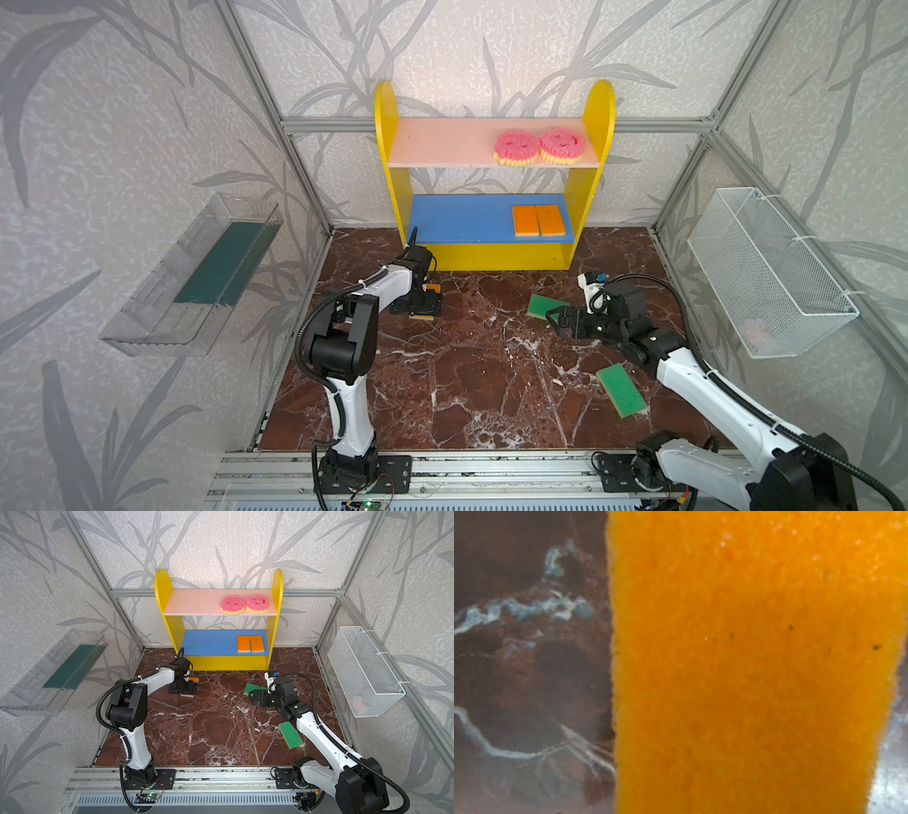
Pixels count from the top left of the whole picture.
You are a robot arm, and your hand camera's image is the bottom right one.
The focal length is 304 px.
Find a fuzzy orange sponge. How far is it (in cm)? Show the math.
Pixel: (744, 656)
Edge pixels: (611, 668), (895, 689)
Span in pixels = √((895 - 611)² + (689 - 668)²) = 285 px
Real span ≈ 6.8 cm
Distance from the camera = focal length · real span / span in pixels = 304 · 6.8 / 285 = 7.3 cm
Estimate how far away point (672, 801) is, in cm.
8.0
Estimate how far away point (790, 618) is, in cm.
6.8
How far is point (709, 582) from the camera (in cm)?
6.7
